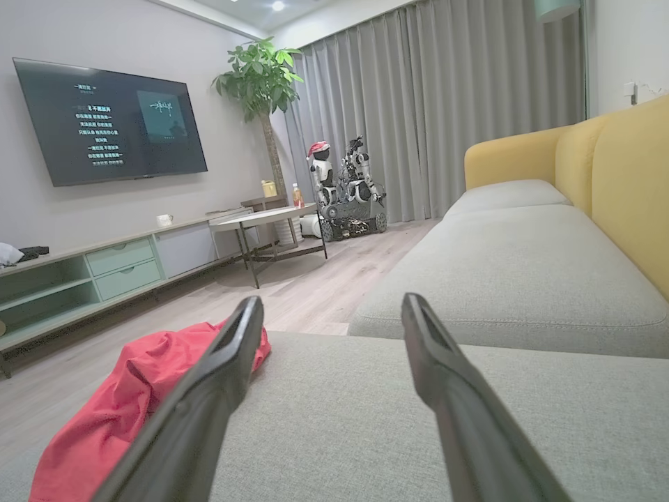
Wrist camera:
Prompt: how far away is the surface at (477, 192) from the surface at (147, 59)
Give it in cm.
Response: about 264.2 cm

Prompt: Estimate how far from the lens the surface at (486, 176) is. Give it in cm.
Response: about 271.0 cm

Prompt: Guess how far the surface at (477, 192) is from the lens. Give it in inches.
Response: about 87.8 in

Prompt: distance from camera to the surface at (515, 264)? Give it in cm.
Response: about 72.8 cm

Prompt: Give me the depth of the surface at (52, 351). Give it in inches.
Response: about 70.5 in

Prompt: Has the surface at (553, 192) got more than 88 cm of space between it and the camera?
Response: yes

